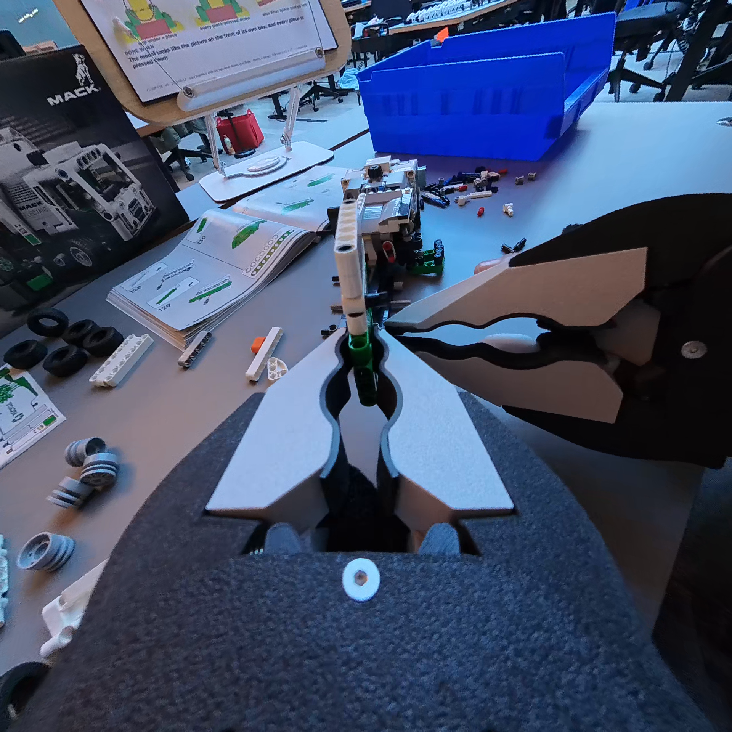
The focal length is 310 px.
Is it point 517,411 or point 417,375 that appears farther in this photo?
point 517,411

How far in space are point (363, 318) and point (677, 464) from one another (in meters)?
0.177

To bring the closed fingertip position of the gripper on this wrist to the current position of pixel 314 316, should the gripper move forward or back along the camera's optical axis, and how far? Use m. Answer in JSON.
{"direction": "forward", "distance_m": 0.124}

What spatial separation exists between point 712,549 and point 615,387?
229mm

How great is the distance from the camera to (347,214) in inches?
4.74

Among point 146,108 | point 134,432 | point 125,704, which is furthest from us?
point 146,108

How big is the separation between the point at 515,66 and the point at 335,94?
5140 millimetres

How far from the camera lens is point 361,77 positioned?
17.80 inches

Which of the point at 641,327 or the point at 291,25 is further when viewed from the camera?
the point at 291,25

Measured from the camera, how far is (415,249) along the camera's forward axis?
27.0cm

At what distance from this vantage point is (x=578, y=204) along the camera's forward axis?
318 millimetres

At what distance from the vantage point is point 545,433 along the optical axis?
0.577 ft

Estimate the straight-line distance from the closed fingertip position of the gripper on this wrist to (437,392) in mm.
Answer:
64

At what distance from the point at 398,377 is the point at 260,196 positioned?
1.484ft

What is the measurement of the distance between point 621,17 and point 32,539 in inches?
147.09

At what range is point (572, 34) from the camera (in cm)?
43.0

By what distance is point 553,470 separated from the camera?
0.163 meters

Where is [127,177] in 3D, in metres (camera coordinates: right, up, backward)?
(-0.303, 0.240, -0.391)

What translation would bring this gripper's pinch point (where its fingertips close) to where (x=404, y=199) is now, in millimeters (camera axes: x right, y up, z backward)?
(32, 125, -104)

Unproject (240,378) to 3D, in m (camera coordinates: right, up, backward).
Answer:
(-0.100, -0.010, -0.244)

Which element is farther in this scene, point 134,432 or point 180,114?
point 180,114

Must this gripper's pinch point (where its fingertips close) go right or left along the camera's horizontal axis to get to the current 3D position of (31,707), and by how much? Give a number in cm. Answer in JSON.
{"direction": "left", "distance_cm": 4.5}

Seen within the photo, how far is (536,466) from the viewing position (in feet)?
0.240

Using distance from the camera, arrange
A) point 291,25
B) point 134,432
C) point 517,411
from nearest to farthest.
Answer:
point 517,411, point 134,432, point 291,25

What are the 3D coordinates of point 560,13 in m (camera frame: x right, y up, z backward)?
(2.042, 3.701, -3.229)

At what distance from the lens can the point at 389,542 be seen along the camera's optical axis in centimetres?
15.5

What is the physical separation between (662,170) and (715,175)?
0.142 feet
